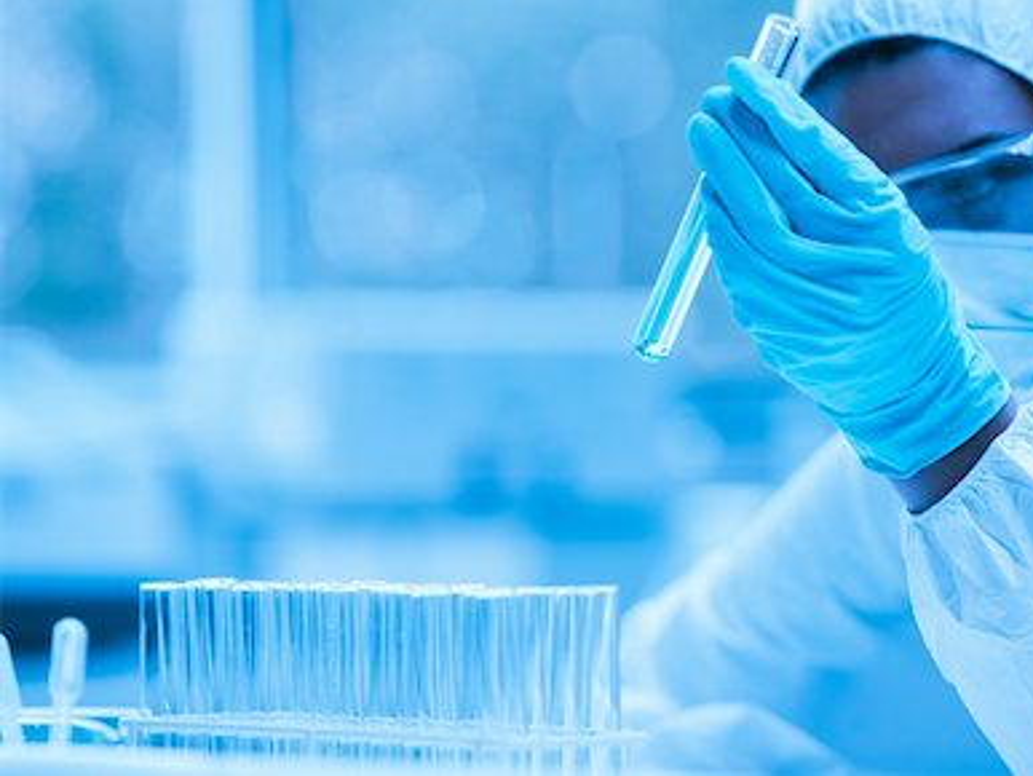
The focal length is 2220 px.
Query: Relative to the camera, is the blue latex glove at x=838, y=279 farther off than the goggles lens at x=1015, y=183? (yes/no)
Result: no
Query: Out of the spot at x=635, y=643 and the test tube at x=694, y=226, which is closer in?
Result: the test tube at x=694, y=226
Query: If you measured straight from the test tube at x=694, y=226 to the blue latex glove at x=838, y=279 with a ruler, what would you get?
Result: about 7.4 cm
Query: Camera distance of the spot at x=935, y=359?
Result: about 94.0 cm
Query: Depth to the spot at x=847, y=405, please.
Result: about 95.4 cm
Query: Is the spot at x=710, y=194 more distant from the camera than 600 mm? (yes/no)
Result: yes
